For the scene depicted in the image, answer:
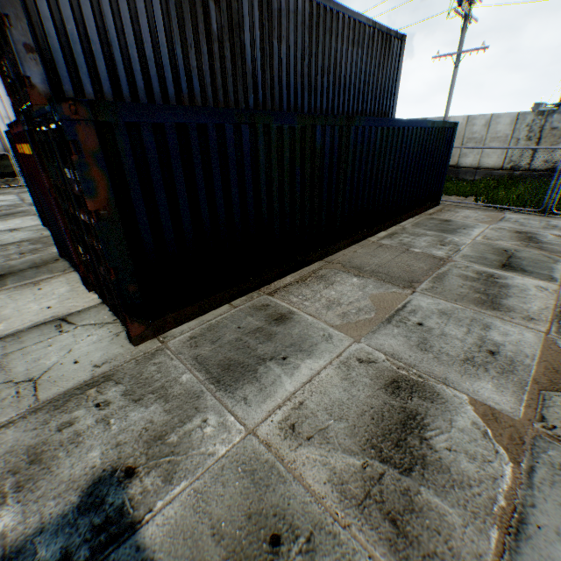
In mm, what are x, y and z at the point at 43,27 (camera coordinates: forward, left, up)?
(4199, 3550, 3786)

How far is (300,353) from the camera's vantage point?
3818 millimetres

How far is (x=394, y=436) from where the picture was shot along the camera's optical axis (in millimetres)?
2740

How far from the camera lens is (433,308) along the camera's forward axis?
4.72m

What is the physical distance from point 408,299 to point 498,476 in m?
2.97

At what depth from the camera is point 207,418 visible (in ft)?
9.71

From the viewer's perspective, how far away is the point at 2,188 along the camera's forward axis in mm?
19578

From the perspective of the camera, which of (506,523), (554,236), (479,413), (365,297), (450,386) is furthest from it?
(554,236)

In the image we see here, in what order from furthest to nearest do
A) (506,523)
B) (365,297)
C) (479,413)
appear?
1. (365,297)
2. (479,413)
3. (506,523)

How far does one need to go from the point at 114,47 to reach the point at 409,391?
7021mm

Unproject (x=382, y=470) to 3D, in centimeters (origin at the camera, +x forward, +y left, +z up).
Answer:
(246, -90, -167)

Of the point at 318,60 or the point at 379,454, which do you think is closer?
the point at 379,454

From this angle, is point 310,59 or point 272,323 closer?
point 272,323

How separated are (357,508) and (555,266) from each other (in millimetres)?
6993

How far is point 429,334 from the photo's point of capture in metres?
4.12

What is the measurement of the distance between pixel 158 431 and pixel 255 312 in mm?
2301

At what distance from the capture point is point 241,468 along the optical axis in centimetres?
250

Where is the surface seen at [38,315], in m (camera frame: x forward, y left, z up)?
(4.83, 4.17, -0.60)

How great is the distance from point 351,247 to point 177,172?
4.94 meters

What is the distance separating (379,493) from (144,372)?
9.50 ft

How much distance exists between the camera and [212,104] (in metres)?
6.32

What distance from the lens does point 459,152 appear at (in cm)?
1777

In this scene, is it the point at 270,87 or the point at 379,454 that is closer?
the point at 379,454
